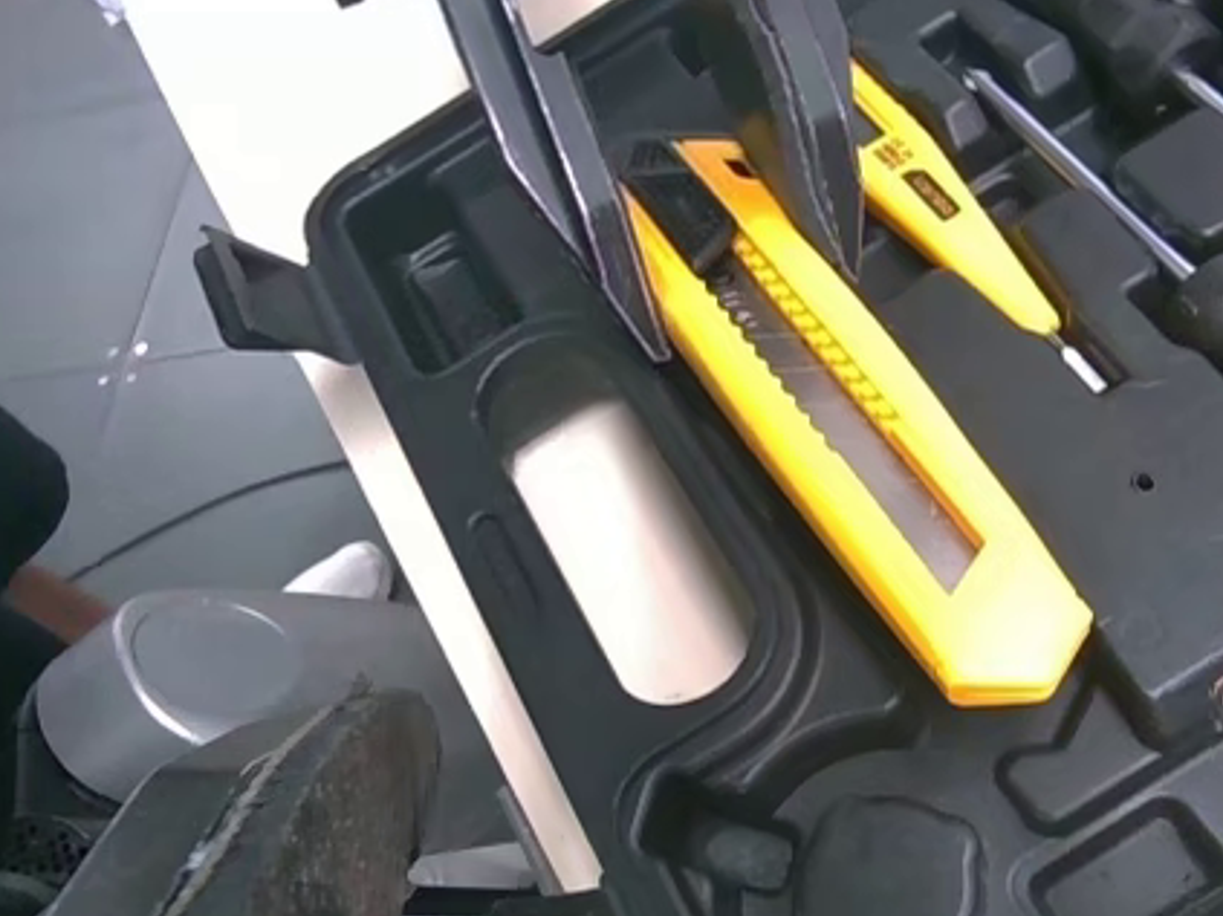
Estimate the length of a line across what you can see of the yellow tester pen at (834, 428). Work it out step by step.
True size ≈ 3.0 cm
Edge pixels: (772, 476), (915, 368)
Apparent size = √((915 − 772)² + (476 − 368)²) = 179 px
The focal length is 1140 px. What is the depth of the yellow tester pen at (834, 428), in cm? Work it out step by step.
Distance = focal length × true size ÷ apparent size = 1140 × 3.0 ÷ 179 = 19.1 cm
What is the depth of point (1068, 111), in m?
0.22
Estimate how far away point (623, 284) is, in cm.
19.9
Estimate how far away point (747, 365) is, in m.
0.19
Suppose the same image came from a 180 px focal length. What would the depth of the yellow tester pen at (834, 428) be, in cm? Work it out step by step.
Distance = focal length × true size ÷ apparent size = 180 × 3.0 ÷ 179 = 3.0 cm
